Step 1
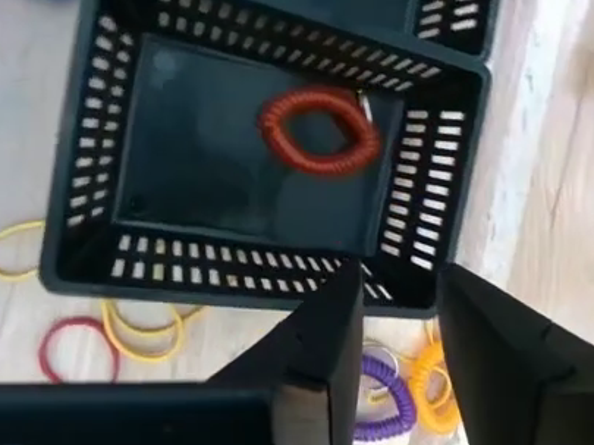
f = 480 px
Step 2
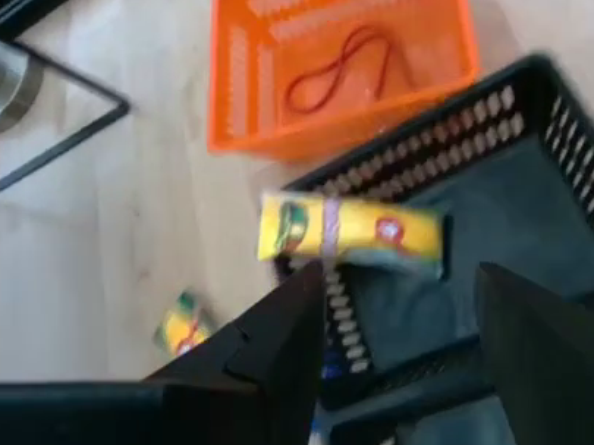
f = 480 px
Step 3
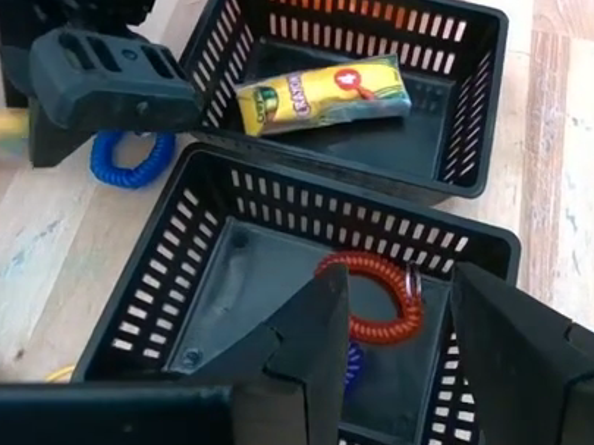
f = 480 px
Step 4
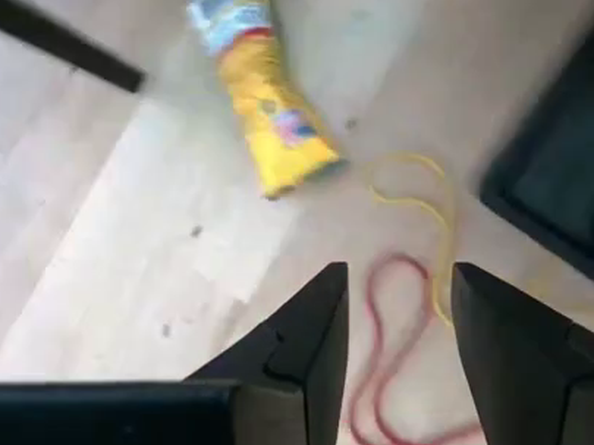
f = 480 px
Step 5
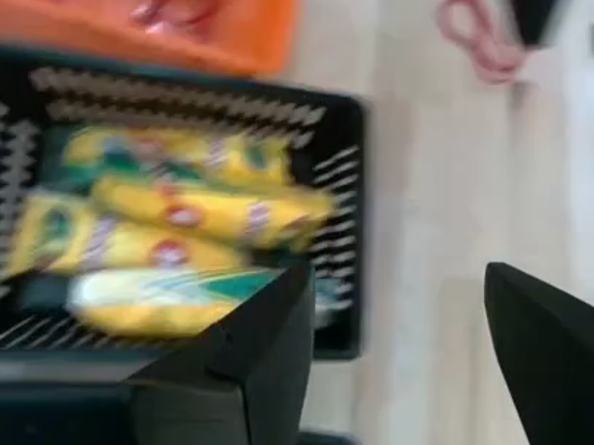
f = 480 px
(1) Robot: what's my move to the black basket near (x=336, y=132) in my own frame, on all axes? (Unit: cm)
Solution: Head 2 centimeters to the left, 1 centimeter up and 13 centimeters forward.
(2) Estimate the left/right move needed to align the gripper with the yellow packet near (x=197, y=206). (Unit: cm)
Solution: Roughly 7 centimeters to the left.
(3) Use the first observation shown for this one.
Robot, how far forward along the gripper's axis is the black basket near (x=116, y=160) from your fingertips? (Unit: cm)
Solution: The black basket near (x=116, y=160) is 9 centimeters ahead.
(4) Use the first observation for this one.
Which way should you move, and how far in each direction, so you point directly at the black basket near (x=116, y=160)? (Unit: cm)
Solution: 11 centimeters to the left and 0 centimeters up to line up with the black basket near (x=116, y=160).
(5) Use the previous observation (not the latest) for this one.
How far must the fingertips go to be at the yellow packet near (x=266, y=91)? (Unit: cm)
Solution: The yellow packet near (x=266, y=91) is 10 centimeters away.
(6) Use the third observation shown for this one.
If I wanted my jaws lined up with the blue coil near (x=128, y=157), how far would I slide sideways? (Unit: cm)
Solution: 14 centimeters to the left to line up with the blue coil near (x=128, y=157).
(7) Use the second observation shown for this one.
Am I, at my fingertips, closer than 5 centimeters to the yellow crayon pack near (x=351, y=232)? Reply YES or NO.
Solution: NO
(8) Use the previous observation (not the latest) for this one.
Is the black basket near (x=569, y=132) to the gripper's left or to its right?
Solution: For the black basket near (x=569, y=132), it's right.
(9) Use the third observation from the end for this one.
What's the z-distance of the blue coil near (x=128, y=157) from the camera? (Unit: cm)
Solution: It's roughly 27 centimeters from the lens.
